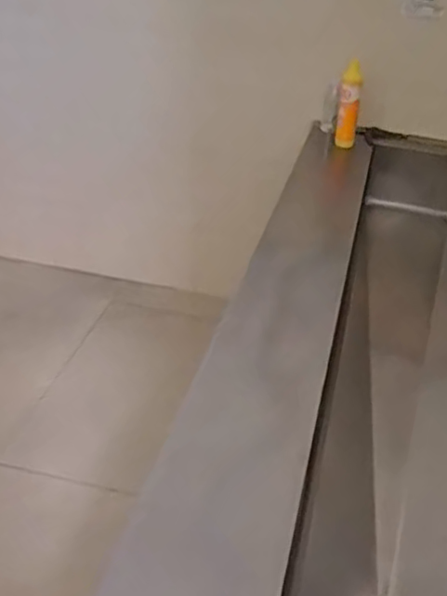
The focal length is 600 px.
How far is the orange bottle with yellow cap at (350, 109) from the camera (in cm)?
163.8
